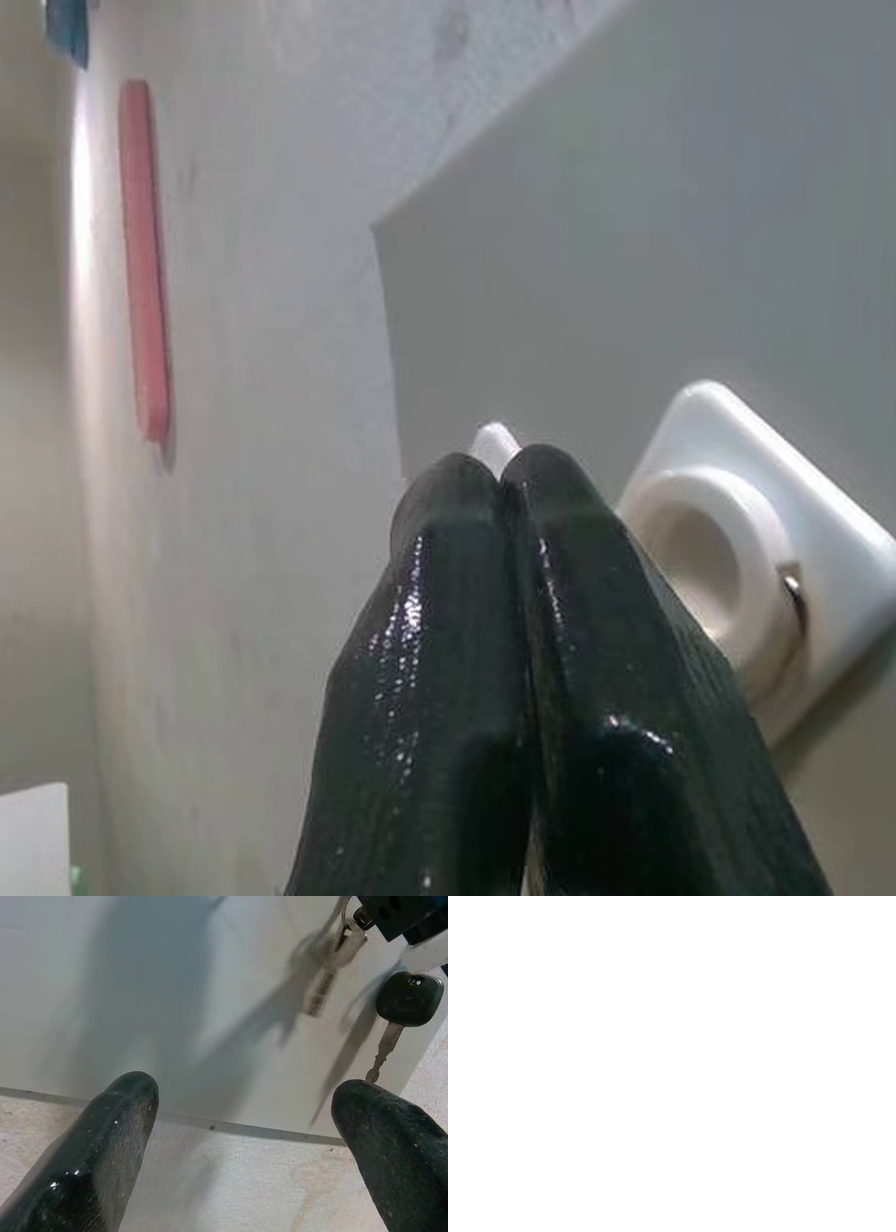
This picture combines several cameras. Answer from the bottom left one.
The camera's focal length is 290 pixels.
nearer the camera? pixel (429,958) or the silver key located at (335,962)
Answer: pixel (429,958)
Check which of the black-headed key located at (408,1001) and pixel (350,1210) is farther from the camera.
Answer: pixel (350,1210)
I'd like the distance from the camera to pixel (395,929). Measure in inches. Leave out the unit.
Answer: 4.5
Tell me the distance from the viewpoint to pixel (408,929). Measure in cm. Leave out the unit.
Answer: 11.2
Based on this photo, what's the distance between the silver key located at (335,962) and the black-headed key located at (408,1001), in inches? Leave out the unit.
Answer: 2.4
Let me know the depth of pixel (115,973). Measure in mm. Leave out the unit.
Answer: 146
